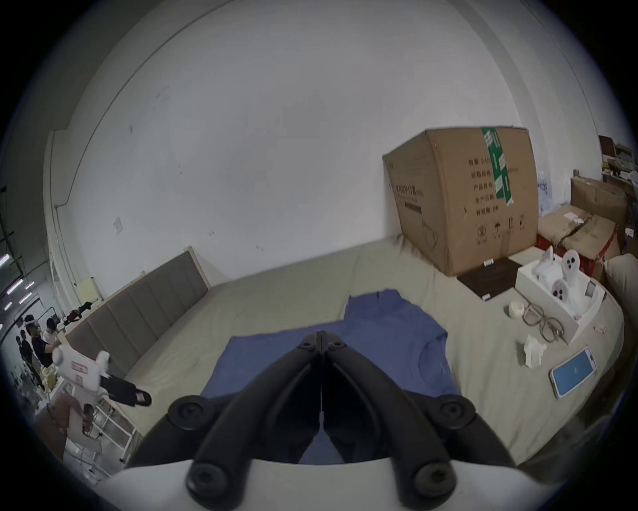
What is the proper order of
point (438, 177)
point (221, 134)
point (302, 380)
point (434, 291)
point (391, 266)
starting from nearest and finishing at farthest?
1. point (302, 380)
2. point (438, 177)
3. point (434, 291)
4. point (391, 266)
5. point (221, 134)

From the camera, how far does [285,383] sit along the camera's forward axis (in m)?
0.062

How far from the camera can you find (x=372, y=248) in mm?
1038

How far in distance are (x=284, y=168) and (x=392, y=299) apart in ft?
3.091

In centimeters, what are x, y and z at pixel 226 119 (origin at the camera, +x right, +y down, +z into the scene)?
(-62.0, -91.4, 94.9)

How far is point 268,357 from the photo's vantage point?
0.493 metres

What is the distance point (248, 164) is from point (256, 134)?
20.2 centimetres

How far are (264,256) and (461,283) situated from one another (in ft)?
3.766

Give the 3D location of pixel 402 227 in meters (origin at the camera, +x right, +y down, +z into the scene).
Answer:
(0.511, -0.175, 1.076)

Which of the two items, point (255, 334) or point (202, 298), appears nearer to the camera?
point (255, 334)

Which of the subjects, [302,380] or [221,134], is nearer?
[302,380]

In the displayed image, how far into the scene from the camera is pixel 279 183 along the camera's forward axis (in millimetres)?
1094

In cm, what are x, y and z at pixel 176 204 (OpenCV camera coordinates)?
(-112.6, -40.4, 118.7)

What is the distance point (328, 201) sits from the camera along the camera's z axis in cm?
111.2

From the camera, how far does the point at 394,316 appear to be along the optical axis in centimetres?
49.1

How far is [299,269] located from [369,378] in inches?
41.11

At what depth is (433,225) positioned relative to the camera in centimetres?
60.6

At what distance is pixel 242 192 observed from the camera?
112.8 cm

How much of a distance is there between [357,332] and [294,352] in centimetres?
45.2

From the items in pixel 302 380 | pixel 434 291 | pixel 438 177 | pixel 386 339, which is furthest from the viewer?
pixel 434 291

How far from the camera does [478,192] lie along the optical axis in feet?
1.448

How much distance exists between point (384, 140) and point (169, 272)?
5.310ft
